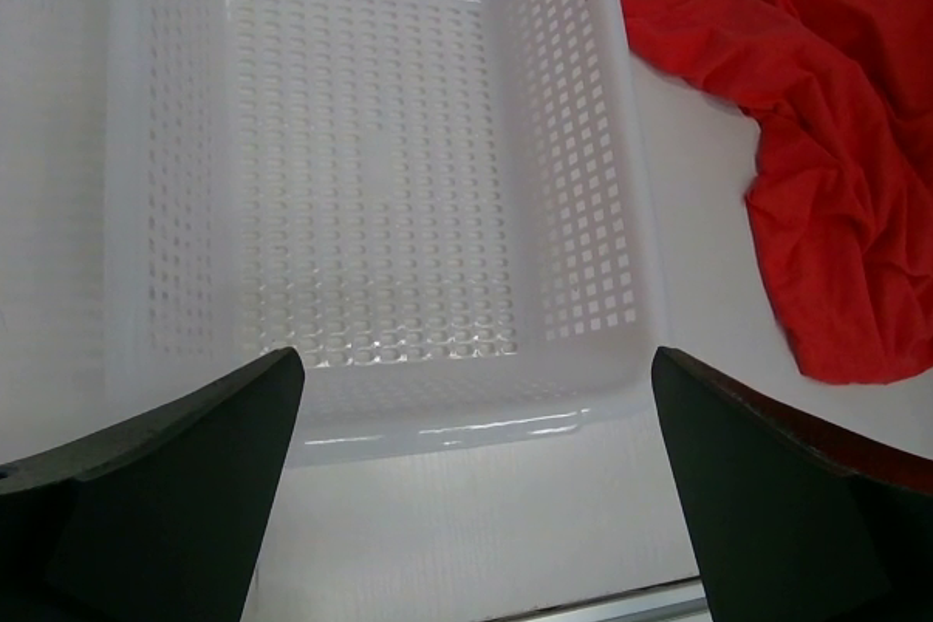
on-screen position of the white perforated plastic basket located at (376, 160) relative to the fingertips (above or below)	above
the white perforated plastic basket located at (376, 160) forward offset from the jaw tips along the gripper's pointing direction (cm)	23.3
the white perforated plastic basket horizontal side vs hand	left
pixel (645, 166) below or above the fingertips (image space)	above
